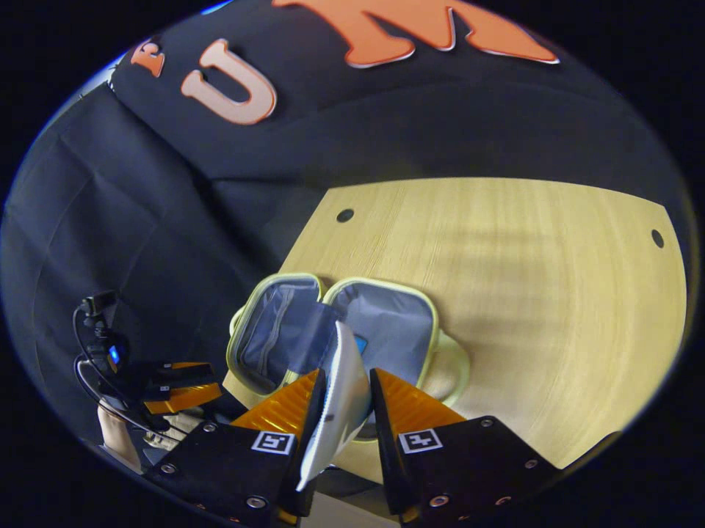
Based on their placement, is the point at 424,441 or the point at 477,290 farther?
the point at 477,290

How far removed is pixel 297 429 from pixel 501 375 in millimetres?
352

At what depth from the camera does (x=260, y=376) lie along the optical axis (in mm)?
422

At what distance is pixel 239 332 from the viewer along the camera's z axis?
1.640 ft

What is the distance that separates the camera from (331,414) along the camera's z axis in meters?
0.088

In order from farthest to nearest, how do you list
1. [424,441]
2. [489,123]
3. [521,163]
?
[521,163] > [489,123] > [424,441]

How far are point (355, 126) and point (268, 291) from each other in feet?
1.591

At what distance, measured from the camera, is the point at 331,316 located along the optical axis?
16.77 inches

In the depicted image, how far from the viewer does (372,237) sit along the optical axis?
565 millimetres

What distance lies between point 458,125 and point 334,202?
460 mm

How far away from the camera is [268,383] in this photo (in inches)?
15.94

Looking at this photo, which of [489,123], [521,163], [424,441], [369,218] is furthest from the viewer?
[369,218]

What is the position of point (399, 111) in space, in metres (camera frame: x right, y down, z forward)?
(0.093, -0.334, 0.357)

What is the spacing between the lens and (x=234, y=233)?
0.875 metres

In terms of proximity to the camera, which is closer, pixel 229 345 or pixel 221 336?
pixel 229 345

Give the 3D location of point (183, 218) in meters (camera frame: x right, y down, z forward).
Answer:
(-0.614, -0.198, 0.688)

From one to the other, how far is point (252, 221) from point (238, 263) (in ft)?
0.687

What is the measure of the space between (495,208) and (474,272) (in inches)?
7.16

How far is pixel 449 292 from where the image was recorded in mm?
405

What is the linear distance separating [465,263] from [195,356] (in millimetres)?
1012

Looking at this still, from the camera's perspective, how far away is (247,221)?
890 mm

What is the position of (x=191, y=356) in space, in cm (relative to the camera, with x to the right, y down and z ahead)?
(-65.3, 42.6, 72.3)
